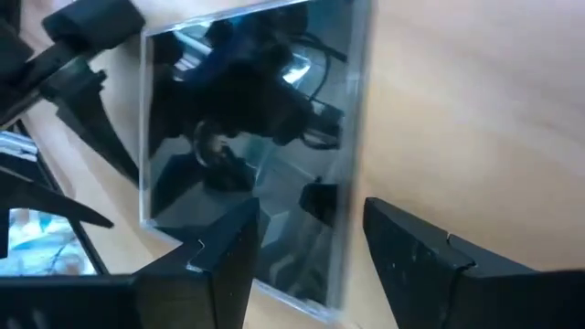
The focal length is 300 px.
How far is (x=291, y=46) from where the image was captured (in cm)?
12.6

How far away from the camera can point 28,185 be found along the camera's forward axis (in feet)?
0.527

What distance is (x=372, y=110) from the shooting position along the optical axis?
10.6 centimetres

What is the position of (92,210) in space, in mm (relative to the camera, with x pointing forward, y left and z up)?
(185, 124, -29)

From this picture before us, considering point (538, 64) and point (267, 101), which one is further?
point (267, 101)

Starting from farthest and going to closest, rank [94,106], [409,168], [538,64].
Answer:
[94,106], [409,168], [538,64]

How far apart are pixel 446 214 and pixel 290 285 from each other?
0.076m

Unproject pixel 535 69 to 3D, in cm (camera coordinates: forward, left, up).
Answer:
(7.9, -6.6, 2.6)

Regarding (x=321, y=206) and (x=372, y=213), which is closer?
(x=372, y=213)

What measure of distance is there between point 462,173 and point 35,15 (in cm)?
44.5

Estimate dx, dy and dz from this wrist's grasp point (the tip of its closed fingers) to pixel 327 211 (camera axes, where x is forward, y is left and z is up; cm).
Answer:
(1.1, -0.5, 0.0)

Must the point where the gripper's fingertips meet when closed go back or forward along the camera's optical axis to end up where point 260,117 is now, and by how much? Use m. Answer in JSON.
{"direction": "forward", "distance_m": 0.029}

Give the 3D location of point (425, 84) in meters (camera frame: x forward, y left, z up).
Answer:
(0.095, -0.043, 0.026)

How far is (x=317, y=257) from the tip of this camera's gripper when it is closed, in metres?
0.026

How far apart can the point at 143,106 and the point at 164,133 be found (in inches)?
1.20

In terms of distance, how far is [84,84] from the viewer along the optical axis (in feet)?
0.563

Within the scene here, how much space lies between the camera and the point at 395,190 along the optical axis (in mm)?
103

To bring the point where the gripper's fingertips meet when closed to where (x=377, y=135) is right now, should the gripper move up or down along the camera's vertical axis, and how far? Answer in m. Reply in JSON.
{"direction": "up", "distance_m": 0.029}

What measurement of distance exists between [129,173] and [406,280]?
18.6 cm

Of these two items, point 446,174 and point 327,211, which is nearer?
point 446,174

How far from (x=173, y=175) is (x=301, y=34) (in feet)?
0.372

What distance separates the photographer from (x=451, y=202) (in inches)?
3.64

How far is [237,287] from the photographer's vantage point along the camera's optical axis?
75mm

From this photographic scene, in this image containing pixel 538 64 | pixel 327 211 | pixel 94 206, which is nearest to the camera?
pixel 538 64

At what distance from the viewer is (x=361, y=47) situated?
4.22 inches

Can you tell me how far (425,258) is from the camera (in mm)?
69

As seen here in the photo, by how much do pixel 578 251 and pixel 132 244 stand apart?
0.824 feet
